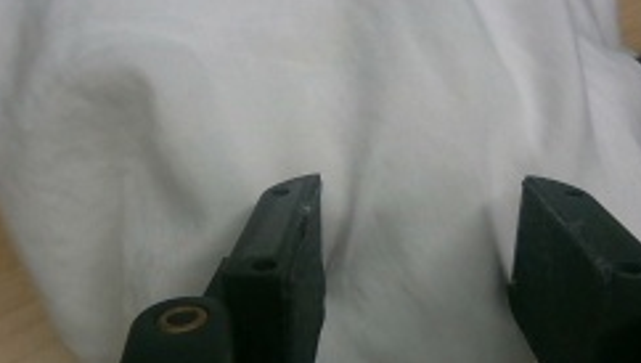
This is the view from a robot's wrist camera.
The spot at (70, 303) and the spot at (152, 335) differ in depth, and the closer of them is the spot at (152, 335).
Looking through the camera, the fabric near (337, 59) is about 12 centimetres away.
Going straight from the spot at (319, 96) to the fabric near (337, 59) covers 1 centimetre.
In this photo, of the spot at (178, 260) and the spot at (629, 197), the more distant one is the spot at (629, 197).
